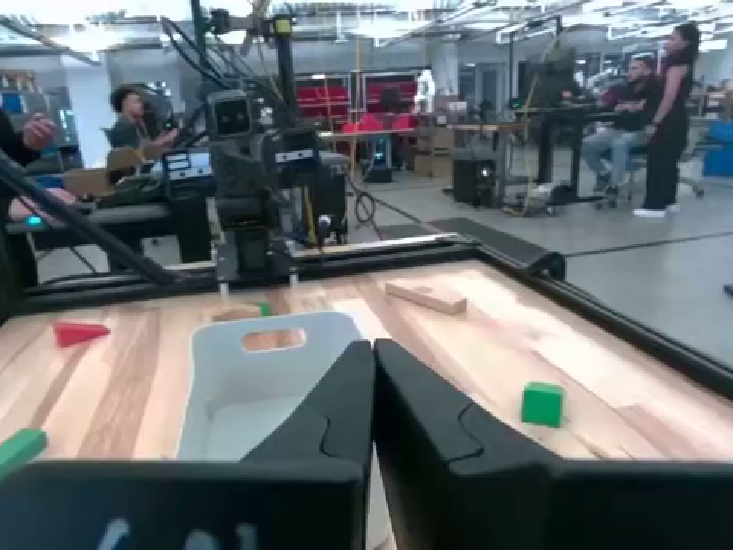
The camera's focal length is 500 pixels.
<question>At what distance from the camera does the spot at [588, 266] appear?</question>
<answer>about 3.43 meters</answer>
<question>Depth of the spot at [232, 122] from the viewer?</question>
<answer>about 0.58 meters</answer>
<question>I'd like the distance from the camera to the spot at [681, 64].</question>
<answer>about 4.23 meters</answer>
